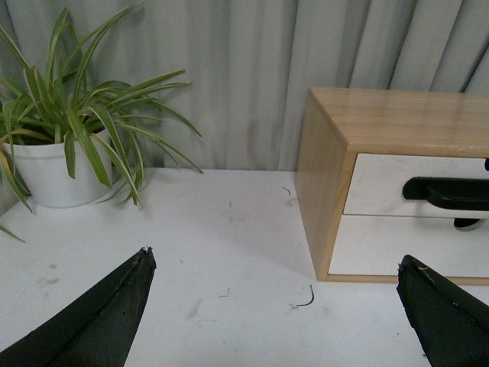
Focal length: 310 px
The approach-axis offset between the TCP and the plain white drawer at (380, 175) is 22.1cm.
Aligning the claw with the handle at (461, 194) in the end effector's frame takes 22.6cm right and 10.0cm down.
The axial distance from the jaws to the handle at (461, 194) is 20.2cm.
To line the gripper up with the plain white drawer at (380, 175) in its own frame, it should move 14.3cm right and 8.7cm down.
